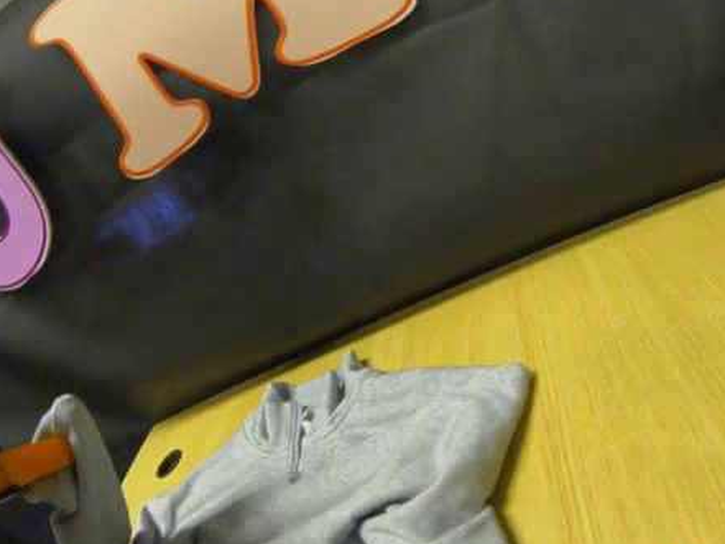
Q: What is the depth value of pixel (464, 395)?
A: roughly 16.0 in
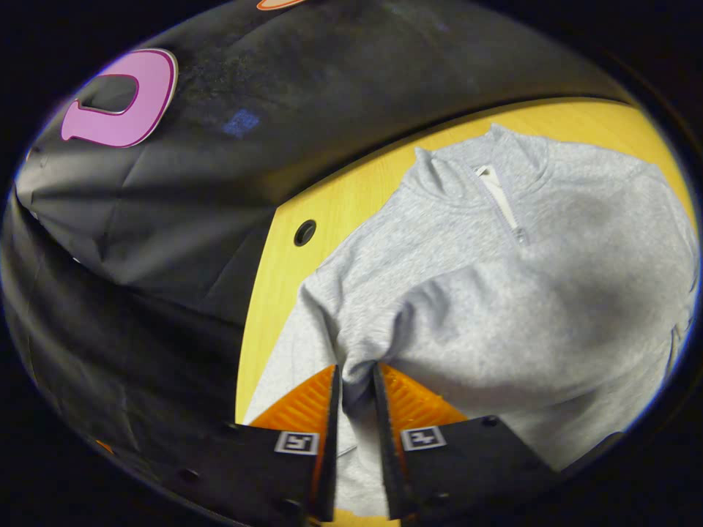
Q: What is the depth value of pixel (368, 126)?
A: roughly 12.3 in
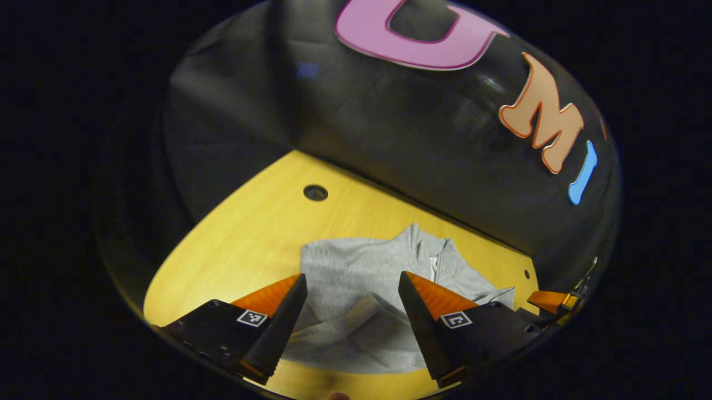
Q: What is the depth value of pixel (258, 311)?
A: roughly 2.9 in
